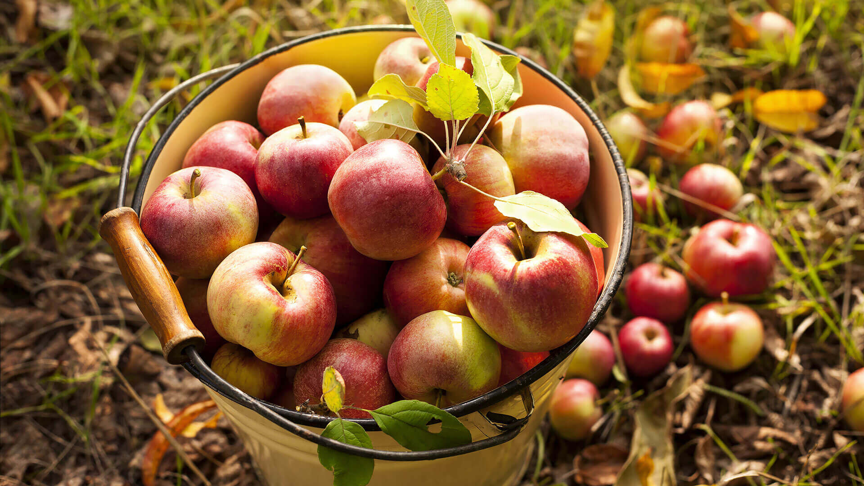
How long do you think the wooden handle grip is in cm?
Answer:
Approximately 8.9 cm.
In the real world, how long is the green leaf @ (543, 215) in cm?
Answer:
Approximately 6.4 cm.
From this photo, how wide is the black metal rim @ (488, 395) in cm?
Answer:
Approximately 26.7 cm.
